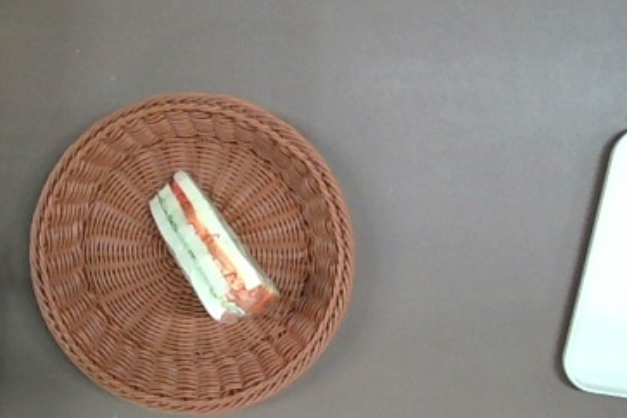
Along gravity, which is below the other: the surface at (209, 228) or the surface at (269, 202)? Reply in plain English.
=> The surface at (269, 202) is lower.
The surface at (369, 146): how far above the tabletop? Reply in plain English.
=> Its height is 0.0 cm.
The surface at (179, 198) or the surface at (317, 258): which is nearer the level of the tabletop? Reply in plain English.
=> The surface at (317, 258) is lower.
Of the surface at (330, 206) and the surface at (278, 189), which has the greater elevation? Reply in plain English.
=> It's the surface at (330, 206).
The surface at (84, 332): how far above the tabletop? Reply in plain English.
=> It's 3.9 cm up.
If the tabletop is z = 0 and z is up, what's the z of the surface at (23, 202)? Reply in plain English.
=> Its height is 0.0 cm.
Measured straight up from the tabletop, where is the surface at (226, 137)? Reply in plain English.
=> Its height is 2.4 cm.
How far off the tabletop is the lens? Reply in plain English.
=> It's 65.2 cm up.
